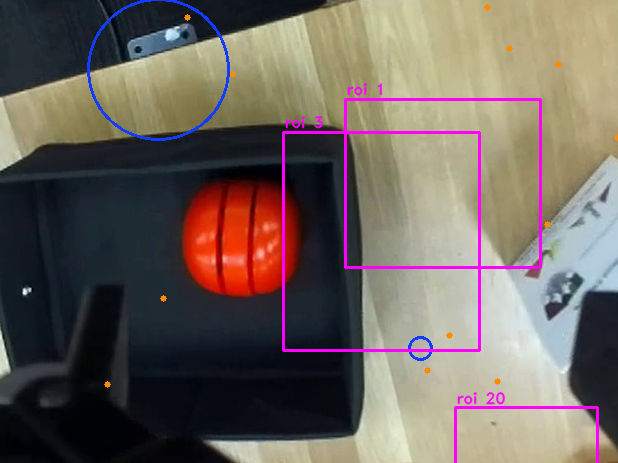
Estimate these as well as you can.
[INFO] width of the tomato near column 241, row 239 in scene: 5 centimetres
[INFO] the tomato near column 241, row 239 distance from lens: 37 centimetres
